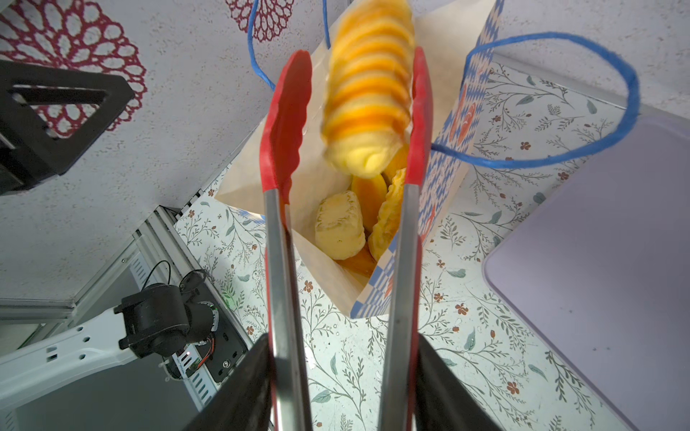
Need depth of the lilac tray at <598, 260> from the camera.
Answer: approximately 13.5in
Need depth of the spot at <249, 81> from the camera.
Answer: approximately 23.5in
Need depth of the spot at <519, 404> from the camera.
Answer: approximately 12.4in
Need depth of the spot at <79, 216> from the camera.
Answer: approximately 19.1in
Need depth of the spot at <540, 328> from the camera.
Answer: approximately 13.2in
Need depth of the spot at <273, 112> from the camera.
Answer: approximately 4.5in
